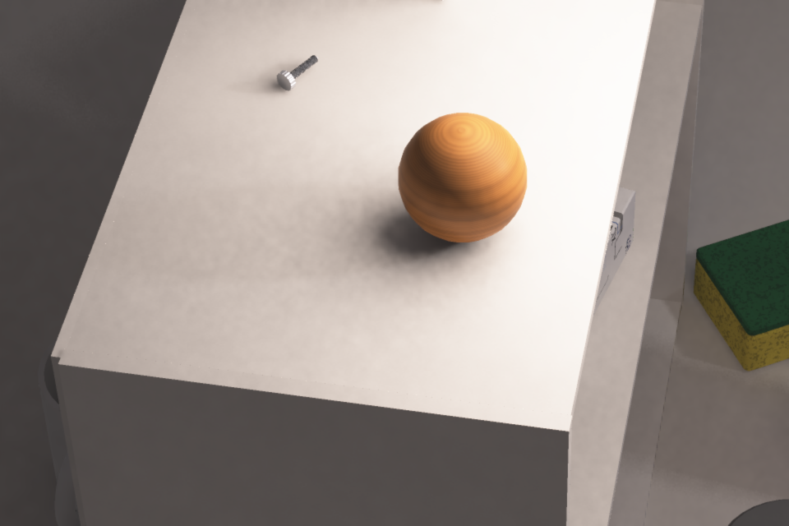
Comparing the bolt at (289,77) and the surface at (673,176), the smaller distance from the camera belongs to the bolt at (289,77).
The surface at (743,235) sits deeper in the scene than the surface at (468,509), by 0.562 m.
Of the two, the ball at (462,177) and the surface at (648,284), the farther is the surface at (648,284).
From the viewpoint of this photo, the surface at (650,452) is 1.383 m away.
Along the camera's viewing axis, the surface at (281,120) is 0.952 m out.
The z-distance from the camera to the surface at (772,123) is 1.559 m.
